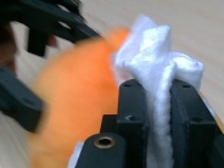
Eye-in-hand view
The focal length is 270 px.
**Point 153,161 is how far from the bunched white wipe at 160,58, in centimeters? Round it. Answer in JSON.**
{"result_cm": 4}

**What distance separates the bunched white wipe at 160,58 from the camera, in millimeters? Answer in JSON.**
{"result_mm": 111}

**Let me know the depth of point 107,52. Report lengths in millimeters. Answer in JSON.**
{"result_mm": 134}

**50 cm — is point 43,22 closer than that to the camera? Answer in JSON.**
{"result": true}

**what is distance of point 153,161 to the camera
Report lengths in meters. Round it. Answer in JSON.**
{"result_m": 0.09}

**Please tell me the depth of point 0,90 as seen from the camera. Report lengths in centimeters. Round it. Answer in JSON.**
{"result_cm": 14}

